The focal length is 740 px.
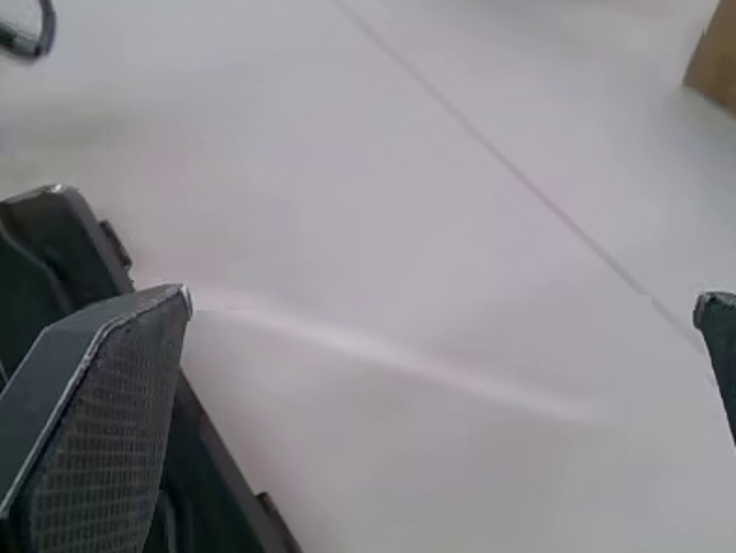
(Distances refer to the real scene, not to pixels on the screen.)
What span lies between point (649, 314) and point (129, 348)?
0.286m

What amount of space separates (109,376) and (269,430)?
0.200m

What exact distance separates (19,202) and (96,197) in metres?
0.042

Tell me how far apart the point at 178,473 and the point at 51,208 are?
13.2cm

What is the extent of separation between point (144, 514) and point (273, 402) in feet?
0.625

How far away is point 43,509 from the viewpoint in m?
0.058

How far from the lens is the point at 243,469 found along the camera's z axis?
25.6 centimetres

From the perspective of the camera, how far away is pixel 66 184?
13.37 inches

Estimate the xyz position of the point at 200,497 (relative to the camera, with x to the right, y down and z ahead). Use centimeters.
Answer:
(-5.4, 7.1, 23.6)

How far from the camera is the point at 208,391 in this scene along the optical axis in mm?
276

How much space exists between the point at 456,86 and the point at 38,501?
39.8 cm

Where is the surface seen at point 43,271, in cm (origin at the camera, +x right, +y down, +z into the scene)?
(-12.6, -0.2, 28.1)

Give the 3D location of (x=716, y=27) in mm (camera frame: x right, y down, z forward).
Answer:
(189, -136, 407)

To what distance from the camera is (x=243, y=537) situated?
0.755 ft

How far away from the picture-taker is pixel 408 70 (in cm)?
43.4

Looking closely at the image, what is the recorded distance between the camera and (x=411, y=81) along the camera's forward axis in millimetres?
427

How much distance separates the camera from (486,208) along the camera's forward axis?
1.183 ft

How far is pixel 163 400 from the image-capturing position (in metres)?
0.092
